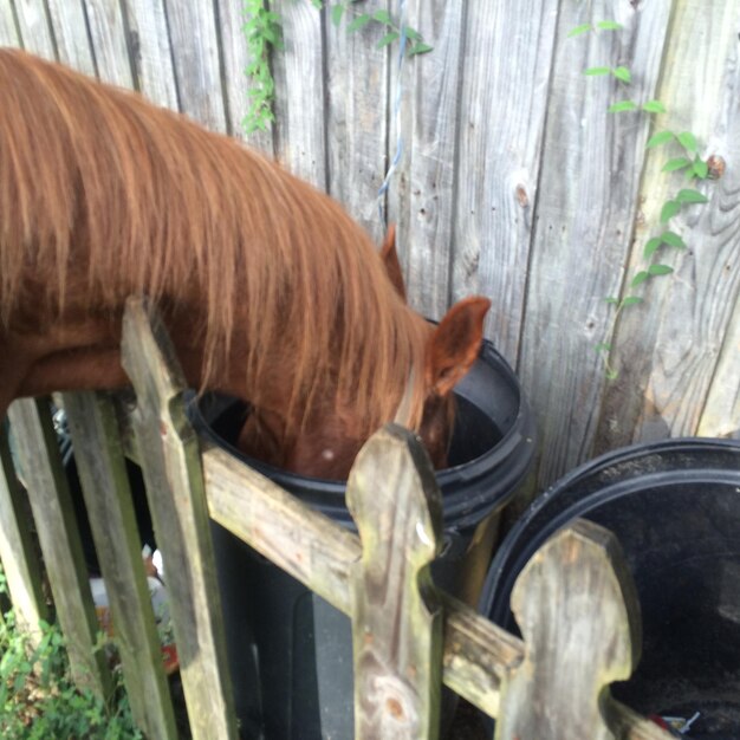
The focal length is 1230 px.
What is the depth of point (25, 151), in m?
1.655
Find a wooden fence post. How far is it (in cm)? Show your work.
Pixel: (121, 558)
Endpoints: (85, 393), (161, 738)
Span in the image = √((161 − 85)² + (738 − 393)²) = 353 px
Real span ≈ 61.4 cm
Distance = focal length × real span / span in the image = 1230 × 61.4 / 353 = 213.9 cm
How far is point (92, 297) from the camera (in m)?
1.761
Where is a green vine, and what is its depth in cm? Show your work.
Pixel: (668, 208)
Endpoints: (615, 378), (618, 24)
Span in the image = √((618 − 615)² + (378 − 24)²) = 354 px
Real span ≈ 60.7 cm
Distance = focal length × real span / span in the image = 1230 × 60.7 / 354 = 210.9 cm
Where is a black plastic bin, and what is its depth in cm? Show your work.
Pixel: (302, 622)
Endpoints: (234, 689), (518, 384)
Span in the image = √((518 − 234)² + (689 − 384)²) = 417 px
Real span ≈ 71.2 cm
Distance = focal length × real span / span in the image = 1230 × 71.2 / 417 = 210.0 cm
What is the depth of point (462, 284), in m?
2.532
